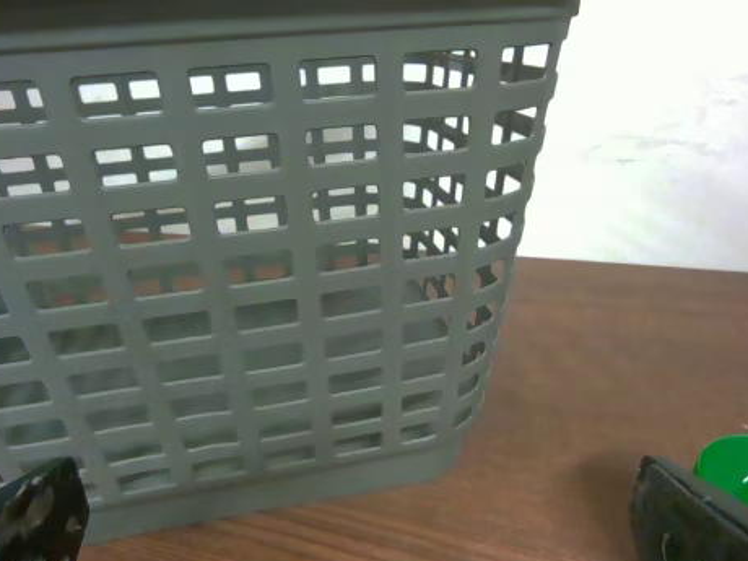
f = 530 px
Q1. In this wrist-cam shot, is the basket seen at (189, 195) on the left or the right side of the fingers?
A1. left

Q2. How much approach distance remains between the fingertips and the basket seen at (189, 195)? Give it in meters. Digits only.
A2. 0.110

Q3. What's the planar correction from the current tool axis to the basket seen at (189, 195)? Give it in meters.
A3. 0.062 left, then 0.025 up

